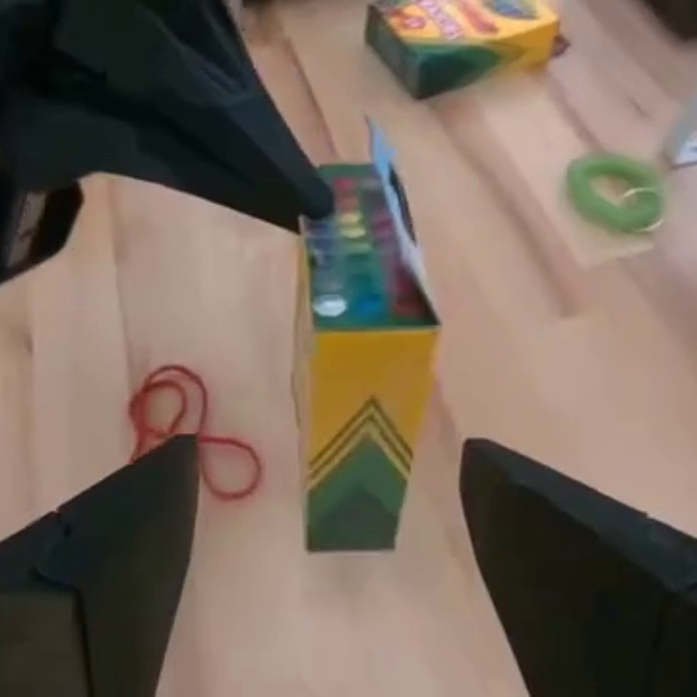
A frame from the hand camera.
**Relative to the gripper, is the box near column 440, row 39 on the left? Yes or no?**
no

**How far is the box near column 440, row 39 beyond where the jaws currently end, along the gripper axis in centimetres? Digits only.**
32.3

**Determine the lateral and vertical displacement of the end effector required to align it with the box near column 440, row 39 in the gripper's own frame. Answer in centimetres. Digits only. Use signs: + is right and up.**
(8.3, 10.0)

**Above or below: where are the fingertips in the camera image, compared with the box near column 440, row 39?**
below

